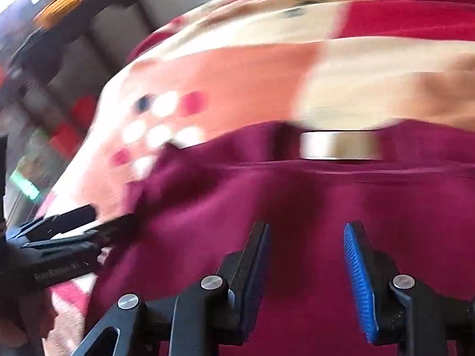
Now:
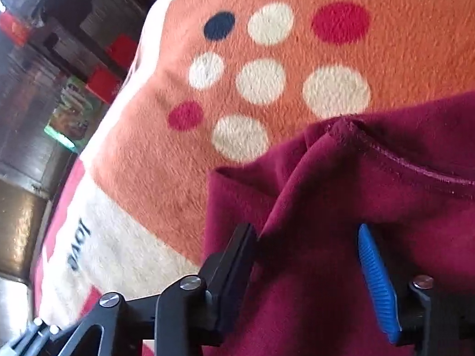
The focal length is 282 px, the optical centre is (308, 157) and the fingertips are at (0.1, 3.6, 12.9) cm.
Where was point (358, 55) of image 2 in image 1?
[200, 120]
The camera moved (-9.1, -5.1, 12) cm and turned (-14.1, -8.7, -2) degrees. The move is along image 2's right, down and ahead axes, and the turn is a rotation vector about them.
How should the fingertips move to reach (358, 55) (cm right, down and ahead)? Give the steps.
Same point in image 1: (200, 120)
Lens distortion: too large to triangulate
Depth ≈ 13.7 cm
Right of the camera ≈ 2.5 cm
Down from the camera ≈ -5.2 cm
Offset = (right, down, depth) − fingertips = (2.5, -5.2, 13.7) − (0.1, 3.6, 12.9) = (2.4, -8.8, 0.8) cm
Between the fingers? no
